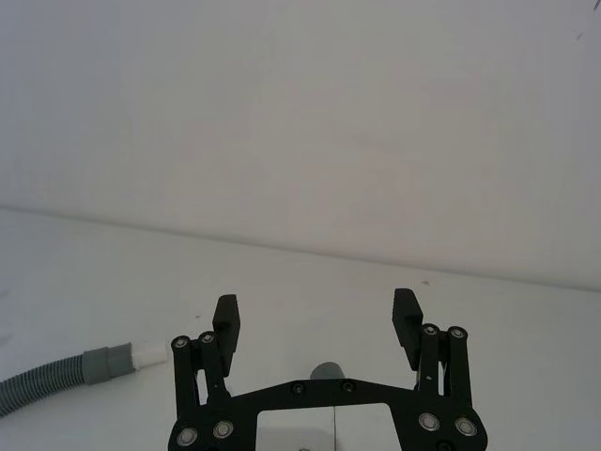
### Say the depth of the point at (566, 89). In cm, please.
The point at (566, 89) sits about 36.4 cm away.

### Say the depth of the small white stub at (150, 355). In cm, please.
The small white stub at (150, 355) sits about 32.2 cm away.

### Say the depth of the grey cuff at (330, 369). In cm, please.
The grey cuff at (330, 369) sits about 29.5 cm away.

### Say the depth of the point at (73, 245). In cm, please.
The point at (73, 245) sits about 49.1 cm away.

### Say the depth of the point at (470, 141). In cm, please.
The point at (470, 141) sits about 40.6 cm away.

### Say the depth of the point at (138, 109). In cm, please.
The point at (138, 109) sits about 47.6 cm away.

